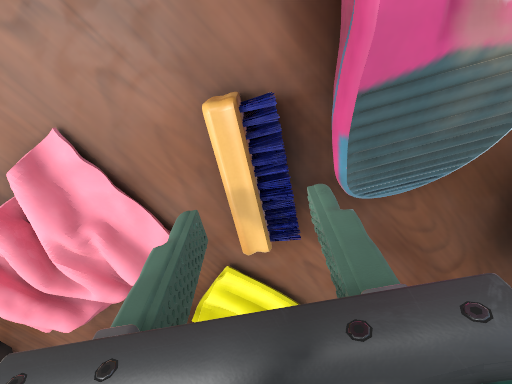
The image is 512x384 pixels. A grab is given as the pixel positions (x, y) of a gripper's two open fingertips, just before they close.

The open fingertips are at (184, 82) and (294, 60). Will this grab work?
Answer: No

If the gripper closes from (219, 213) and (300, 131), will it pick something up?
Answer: Yes

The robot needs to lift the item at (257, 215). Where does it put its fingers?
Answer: [[213, 176], [300, 158]]

